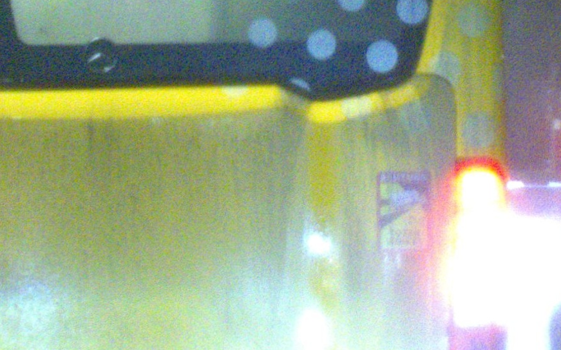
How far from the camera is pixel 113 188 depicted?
21.3 ft

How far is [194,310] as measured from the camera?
6.51m

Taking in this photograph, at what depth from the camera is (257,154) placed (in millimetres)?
6544

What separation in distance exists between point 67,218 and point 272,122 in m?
0.67

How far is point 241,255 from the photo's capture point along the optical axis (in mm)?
6548

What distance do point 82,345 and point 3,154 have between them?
0.61 metres

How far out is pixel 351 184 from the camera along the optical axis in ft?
21.5

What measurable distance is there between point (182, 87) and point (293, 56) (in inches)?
13.4

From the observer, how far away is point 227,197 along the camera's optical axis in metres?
6.52

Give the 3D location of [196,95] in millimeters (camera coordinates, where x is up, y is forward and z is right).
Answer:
(236, 6576, -252)

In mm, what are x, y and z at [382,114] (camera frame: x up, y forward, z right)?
(180, 6593, 303)

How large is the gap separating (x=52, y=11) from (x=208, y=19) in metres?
0.46

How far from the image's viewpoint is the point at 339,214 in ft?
21.4

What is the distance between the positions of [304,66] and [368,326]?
0.79m

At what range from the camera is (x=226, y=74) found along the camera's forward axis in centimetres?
655

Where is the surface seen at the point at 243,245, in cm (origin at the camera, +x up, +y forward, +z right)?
(-21, 652, -11)

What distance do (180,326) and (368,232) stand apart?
2.05ft

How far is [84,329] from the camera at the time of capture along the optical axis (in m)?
6.50
